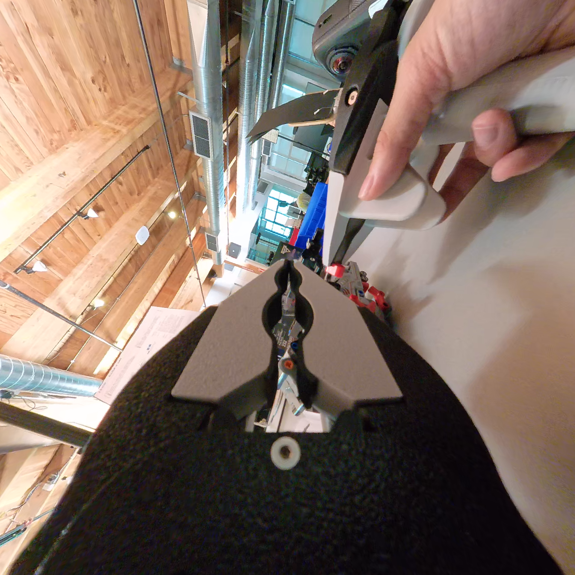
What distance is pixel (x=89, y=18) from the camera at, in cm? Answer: About 237 cm.
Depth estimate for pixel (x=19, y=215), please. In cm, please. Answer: The depth is 211 cm.
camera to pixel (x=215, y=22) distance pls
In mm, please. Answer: 2881 mm.
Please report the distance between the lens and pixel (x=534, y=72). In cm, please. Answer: Roughly 10 cm.
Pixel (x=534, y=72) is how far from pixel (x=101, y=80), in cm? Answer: I get 404 cm.
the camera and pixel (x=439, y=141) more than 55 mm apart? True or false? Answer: True
